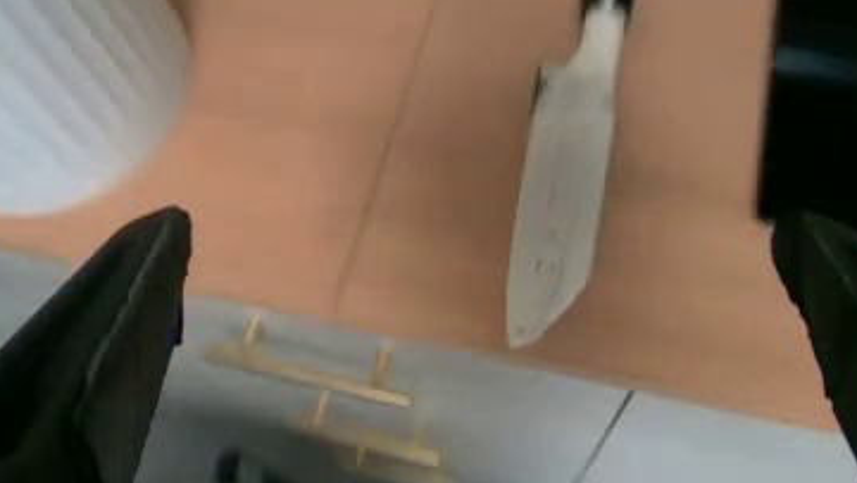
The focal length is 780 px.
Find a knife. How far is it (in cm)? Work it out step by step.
Location: (558, 220)
Endpoints: (533, 121), (613, 134)
Apparent span = sqrt((613 - 533)^2 + (134 - 121)^2) = 81 px
Real span ≈ 4.2 cm
Distance = focal length * real span / apparent span = 780 * 4.2 / 81 = 40.4 cm
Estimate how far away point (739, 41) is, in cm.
42.7
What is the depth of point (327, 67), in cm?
44.5
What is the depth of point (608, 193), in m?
0.400
